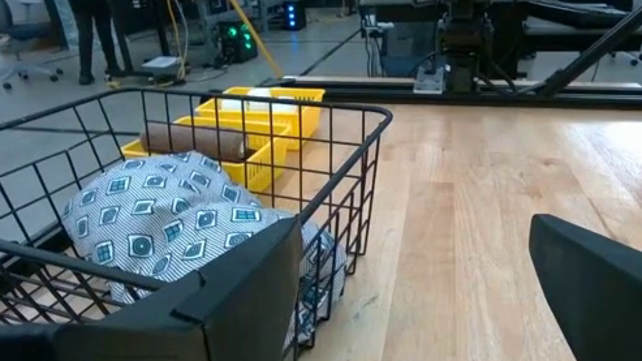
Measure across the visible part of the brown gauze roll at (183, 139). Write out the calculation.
Physical size ≈ 11.0 cm
Edges: (141, 135), (246, 147)
Apparent size = √((246 − 141)² + (147 − 135)²) = 106 px
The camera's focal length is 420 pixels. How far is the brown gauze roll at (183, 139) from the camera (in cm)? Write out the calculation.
Depth = focal length × physical size / apparent size = 420 × 11.0 / 106 = 43.6 cm
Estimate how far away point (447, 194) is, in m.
0.472
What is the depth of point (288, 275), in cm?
9.3
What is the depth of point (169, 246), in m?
0.285
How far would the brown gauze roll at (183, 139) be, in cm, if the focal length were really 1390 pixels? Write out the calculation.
Depth = focal length × physical size / apparent size = 1390 × 11.0 / 106 = 144.2 cm
